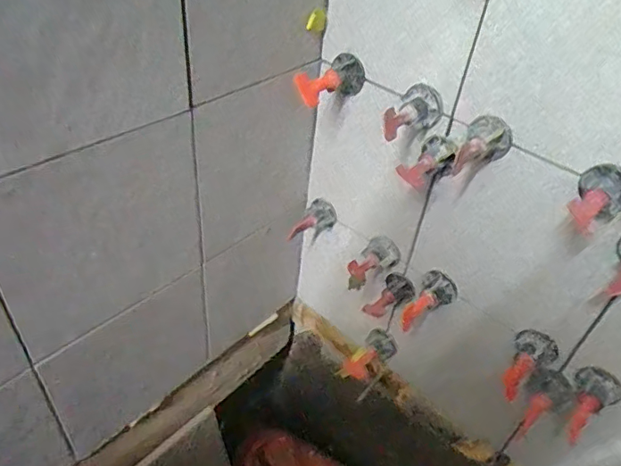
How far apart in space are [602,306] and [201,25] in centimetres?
32.6

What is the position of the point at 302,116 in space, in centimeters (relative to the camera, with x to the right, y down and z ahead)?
(-0.7, -10.1, 43.6)

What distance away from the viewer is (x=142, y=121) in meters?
0.312

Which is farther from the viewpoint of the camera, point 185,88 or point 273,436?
point 273,436

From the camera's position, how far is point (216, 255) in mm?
447

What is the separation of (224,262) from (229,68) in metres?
0.185

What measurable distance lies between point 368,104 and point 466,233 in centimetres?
13.2

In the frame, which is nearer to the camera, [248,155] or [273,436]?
[248,155]

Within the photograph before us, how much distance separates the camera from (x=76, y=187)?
0.308 m

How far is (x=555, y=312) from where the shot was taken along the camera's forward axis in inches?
15.03

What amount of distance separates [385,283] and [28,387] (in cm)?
31.0

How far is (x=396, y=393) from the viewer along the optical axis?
1.869 ft

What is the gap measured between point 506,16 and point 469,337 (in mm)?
272

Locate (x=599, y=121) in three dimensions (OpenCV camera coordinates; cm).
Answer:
(17.4, -6.7, 30.3)

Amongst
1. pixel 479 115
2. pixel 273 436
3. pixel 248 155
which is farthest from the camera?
pixel 273 436

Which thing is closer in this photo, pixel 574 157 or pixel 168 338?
pixel 574 157

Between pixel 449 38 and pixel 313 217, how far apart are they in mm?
213

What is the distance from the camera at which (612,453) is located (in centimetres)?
40.7

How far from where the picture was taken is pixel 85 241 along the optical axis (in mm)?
335

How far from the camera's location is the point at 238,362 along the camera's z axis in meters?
0.594

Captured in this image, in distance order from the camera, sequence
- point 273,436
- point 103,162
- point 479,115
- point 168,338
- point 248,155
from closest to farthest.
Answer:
point 103,162
point 479,115
point 248,155
point 168,338
point 273,436

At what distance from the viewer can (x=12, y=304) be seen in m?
0.320

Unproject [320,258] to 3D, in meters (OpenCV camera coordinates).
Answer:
(0.011, 0.028, 0.557)
